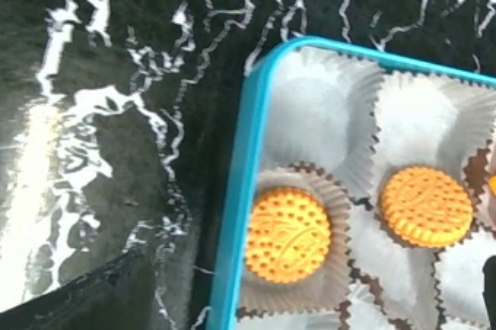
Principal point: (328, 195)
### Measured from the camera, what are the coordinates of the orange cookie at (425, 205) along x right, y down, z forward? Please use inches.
(1.9, 0.2, 11.3)

